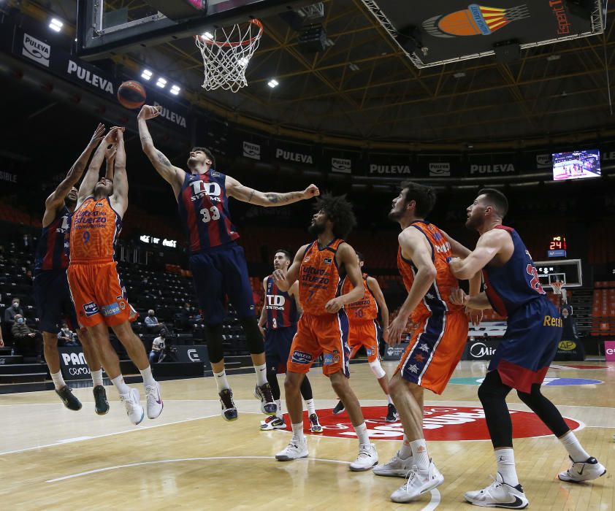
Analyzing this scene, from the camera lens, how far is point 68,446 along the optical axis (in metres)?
5.66

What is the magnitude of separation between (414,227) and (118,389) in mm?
3112

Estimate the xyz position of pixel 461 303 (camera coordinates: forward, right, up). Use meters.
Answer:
(4.08, 1.07, -0.33)

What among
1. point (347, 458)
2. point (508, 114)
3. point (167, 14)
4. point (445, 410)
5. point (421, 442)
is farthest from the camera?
point (508, 114)

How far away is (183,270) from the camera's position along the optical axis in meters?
26.0

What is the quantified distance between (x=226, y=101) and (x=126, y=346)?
21125 millimetres

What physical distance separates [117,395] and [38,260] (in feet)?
14.8

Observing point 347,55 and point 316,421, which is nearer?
point 316,421

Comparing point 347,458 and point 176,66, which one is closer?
point 347,458

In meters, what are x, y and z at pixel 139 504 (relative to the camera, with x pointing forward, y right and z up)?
(3.62, -1.03, -1.53)

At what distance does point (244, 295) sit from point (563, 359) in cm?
1807

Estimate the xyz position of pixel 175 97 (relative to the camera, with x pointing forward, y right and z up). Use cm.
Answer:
(2145, -482, 579)

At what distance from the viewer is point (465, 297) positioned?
4152 mm

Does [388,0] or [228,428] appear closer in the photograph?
[228,428]

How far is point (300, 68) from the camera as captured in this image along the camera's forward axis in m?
23.8

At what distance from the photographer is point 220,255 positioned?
16.9 ft

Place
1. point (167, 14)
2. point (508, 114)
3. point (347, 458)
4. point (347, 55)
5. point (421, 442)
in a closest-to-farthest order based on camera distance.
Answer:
point (421, 442), point (347, 458), point (167, 14), point (347, 55), point (508, 114)

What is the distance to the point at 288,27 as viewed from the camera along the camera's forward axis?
776 inches

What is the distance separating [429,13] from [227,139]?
12.1 meters

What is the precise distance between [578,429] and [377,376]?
2.27 meters

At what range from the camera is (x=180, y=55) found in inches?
844

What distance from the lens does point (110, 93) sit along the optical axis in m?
18.3

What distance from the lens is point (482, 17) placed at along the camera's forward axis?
506 inches
